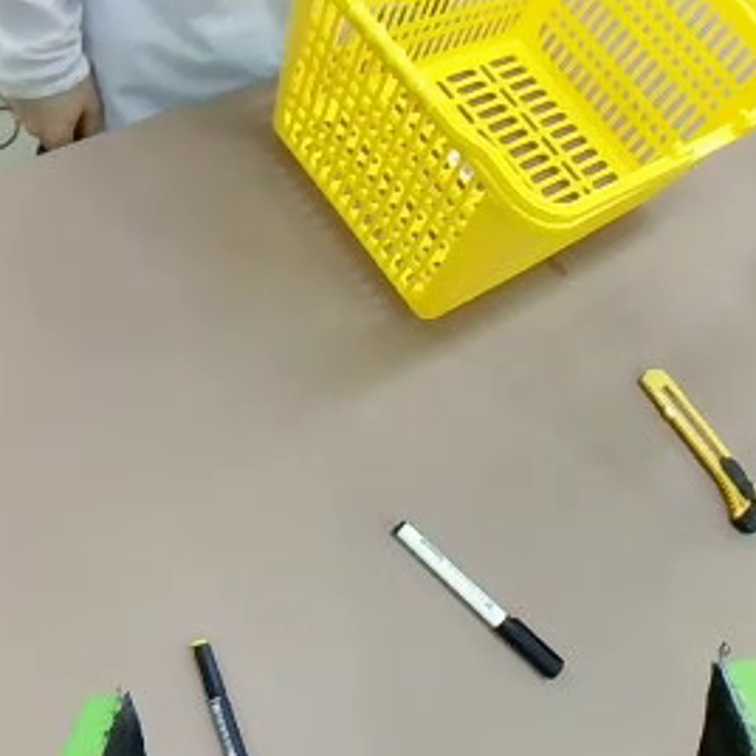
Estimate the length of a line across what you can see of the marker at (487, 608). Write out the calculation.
Actual span ≈ 13.8 cm
Edges: (396, 525), (559, 673)
Span in the image = sqrt((559 - 396)^2 + (673 - 525)^2) = 220 px
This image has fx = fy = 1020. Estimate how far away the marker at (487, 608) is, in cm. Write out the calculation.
Depth = focal length * actual span / span in the image = 1020 * 13.8 / 220 = 64.0 cm
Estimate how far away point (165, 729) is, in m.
0.527
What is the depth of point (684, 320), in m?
0.786
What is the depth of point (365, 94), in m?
0.596
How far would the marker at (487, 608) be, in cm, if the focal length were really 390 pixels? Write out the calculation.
Depth = focal length * actual span / span in the image = 390 * 13.8 / 220 = 24.5 cm
